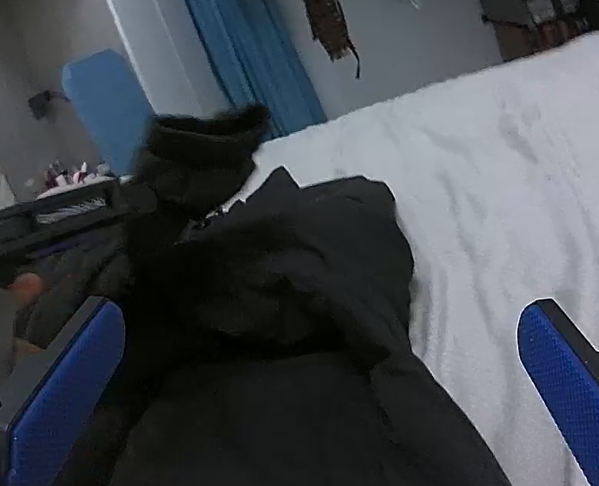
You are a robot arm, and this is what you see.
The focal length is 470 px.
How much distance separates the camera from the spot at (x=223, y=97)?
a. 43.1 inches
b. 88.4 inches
b.
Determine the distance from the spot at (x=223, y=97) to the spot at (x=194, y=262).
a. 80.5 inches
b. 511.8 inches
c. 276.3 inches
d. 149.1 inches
a.
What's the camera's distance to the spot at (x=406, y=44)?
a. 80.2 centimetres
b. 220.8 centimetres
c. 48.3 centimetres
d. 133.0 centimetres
b.
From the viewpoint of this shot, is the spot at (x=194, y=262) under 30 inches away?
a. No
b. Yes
b.
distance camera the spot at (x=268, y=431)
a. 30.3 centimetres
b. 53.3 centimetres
a.
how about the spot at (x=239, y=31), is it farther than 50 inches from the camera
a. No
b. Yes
b.
